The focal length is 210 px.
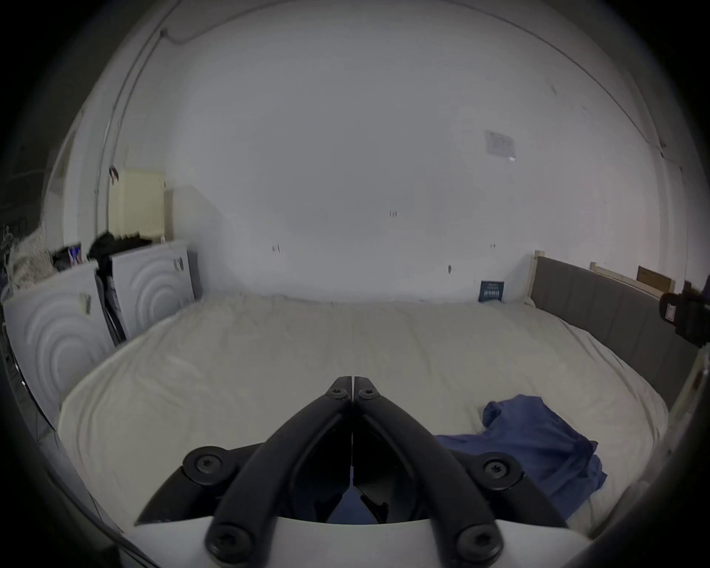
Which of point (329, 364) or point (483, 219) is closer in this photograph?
point (329, 364)

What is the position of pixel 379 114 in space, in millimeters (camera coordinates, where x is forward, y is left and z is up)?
(904, -134, 934)

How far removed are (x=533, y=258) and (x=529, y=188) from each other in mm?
453

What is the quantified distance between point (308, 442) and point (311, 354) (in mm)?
584

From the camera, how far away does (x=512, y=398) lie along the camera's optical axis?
37.2cm

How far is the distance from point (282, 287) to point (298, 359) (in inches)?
27.65

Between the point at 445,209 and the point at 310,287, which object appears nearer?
the point at 445,209

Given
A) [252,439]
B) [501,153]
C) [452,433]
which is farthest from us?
[501,153]

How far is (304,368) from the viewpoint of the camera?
538 millimetres

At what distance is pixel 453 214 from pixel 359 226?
0.522 meters

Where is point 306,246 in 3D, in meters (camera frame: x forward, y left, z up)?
(1.126, 0.268, 0.213)

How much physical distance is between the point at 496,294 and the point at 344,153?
4.018 feet

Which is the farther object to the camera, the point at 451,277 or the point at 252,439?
the point at 451,277

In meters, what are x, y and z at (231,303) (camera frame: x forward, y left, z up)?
(0.949, 0.627, -0.092)

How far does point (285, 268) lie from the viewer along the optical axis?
3.824ft

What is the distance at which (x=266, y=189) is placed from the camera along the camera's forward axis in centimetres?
104.9

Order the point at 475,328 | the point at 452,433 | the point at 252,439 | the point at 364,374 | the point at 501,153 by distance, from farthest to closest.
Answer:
1. the point at 501,153
2. the point at 475,328
3. the point at 364,374
4. the point at 452,433
5. the point at 252,439

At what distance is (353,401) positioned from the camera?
87mm

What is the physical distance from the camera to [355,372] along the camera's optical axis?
1.761ft

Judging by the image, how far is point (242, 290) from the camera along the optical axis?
1218 millimetres

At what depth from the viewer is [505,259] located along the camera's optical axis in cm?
107.8

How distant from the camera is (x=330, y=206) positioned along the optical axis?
3.486 ft

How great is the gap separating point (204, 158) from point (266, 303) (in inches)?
42.87
